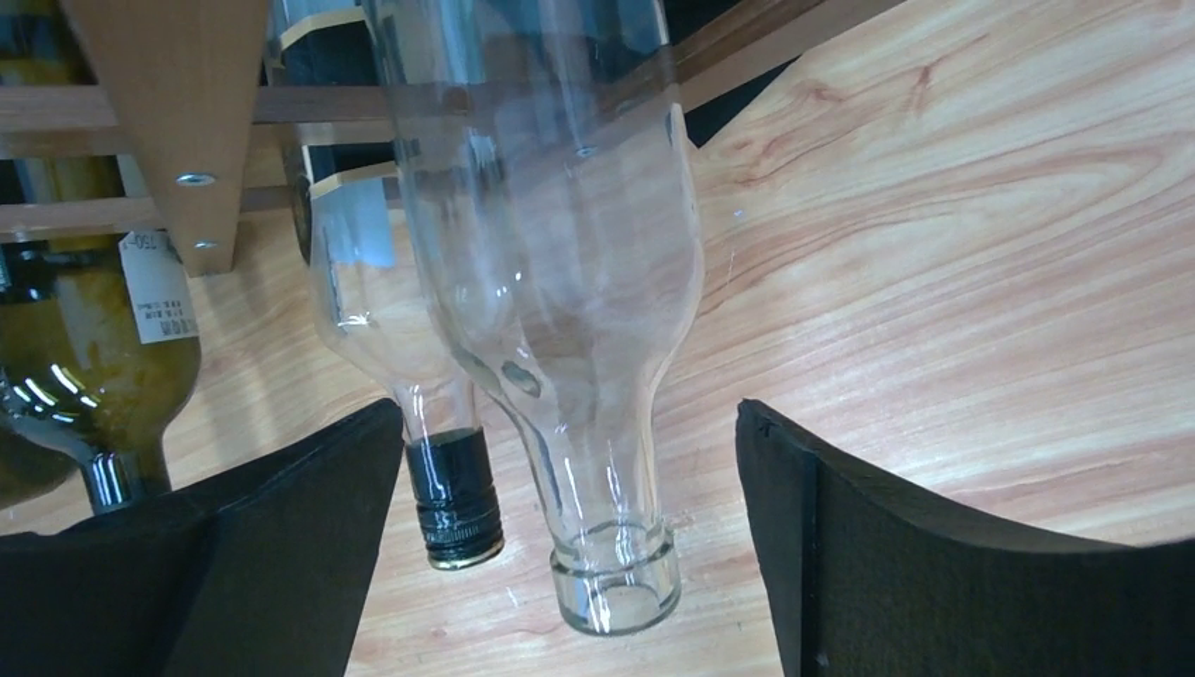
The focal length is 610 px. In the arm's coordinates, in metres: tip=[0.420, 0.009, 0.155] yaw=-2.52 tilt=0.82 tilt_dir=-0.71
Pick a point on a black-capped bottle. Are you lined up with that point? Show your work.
Black-capped bottle: at (451, 494)
Where the gripper would land, going straight down: (567, 414)
Error right in the picture ≈ -0.057 m
Error up in the picture ≈ -0.042 m
Picture right, in the arm's axes = (cos(yaw), sin(yaw)) = (cos(-2.52), sin(-2.52)) = (-0.813, -0.582)
Picture up, in the arm's axes = (-sin(yaw), cos(yaw)) = (0.582, -0.813)
Move = error right × picture right + error up × picture up = -0.057 × (-0.813, -0.582) + (-0.042) × (0.582, -0.813) = (0.022, 0.067) m
Target = tip + move = (0.420, 0.009) + (0.022, 0.067) = (0.442, 0.076) m
Distance to move = √(0.022² + 0.067²) = 0.071 m
Lined up (within 0.02 m)? 0.071 ≥ 0.02, so no
